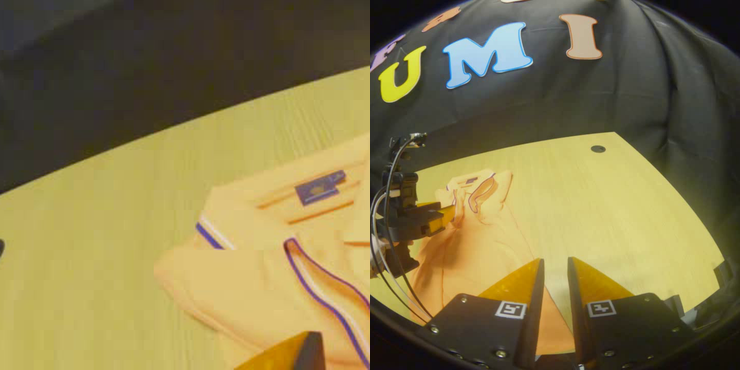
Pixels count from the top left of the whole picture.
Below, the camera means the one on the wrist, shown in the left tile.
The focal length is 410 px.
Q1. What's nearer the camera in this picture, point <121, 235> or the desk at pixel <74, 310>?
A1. the desk at pixel <74, 310>

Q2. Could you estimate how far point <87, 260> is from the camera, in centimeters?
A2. 37.8 centimeters

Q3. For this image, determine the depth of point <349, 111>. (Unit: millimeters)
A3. 386 millimeters

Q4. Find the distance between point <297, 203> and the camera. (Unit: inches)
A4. 11.9 inches

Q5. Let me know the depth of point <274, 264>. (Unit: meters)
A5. 0.244 meters

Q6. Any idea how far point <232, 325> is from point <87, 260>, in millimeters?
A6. 200 millimeters

